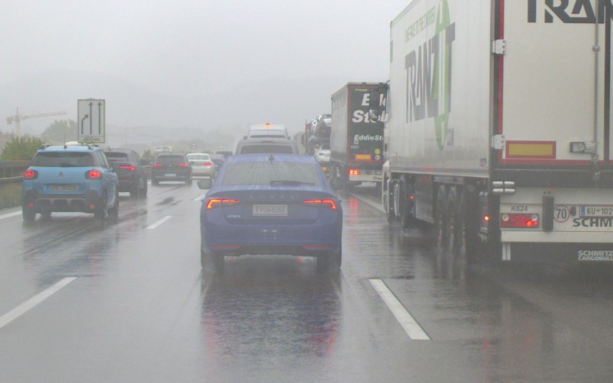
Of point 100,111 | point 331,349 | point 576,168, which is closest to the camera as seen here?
point 576,168

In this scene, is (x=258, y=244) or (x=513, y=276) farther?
(x=258, y=244)

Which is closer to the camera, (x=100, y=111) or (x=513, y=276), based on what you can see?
(x=513, y=276)

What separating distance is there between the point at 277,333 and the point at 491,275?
2.81 meters

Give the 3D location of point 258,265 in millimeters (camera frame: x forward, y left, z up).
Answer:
(19266, 560, -855)

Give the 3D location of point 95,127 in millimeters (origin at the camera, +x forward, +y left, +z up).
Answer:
(75665, 9680, 2934)

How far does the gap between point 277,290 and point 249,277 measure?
1.21 feet

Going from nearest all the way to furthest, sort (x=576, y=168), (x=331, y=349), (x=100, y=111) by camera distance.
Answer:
(x=576, y=168) < (x=331, y=349) < (x=100, y=111)

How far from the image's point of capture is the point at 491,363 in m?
18.0

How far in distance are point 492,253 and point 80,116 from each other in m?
58.8

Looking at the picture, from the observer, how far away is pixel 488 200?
1814cm

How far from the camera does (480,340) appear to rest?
1804 cm

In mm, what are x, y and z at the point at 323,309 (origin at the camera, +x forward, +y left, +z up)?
(19366, -202, -1377)

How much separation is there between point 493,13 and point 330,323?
4.11 metres

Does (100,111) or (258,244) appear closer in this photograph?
(258,244)

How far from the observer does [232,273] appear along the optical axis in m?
19.5

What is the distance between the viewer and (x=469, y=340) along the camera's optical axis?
1807 centimetres

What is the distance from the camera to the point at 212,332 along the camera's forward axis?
63.4ft

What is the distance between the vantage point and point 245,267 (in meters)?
19.4

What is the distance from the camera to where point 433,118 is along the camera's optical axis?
59.3ft

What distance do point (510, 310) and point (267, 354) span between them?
3.04 metres

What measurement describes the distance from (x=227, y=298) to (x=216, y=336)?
470 mm

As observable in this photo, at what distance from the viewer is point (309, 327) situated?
1936 centimetres
